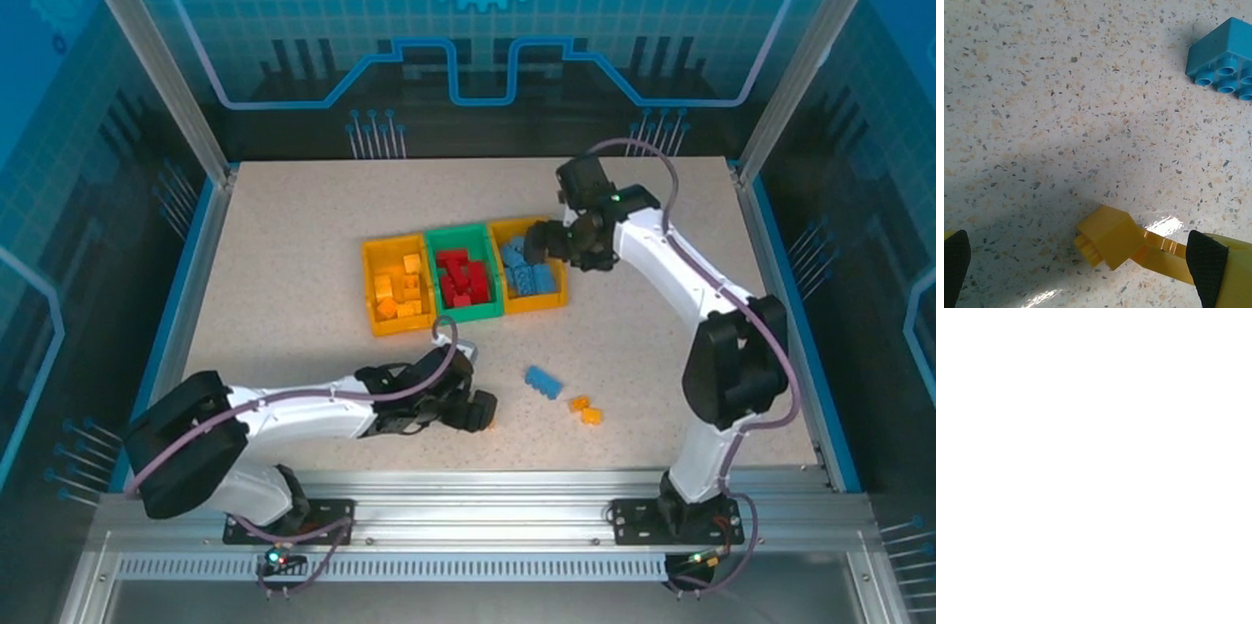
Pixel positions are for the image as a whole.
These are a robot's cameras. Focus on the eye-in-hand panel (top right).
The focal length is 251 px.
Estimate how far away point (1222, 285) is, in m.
0.071
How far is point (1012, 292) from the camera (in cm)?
11.9
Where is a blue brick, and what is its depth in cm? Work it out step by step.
Pixel: (1238, 61)
Edge pixels: (1228, 93), (1251, 25)
Size in the image = √((1251 − 1228)² + (93 − 25)²) = 72 px
Actual size ≈ 3.8 cm
Distance = focal length × actual size / size in the image = 251 × 3.8 / 72 = 13.2 cm
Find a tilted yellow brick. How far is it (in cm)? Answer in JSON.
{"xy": [1110, 240], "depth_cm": 10.0}
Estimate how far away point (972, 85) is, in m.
0.123
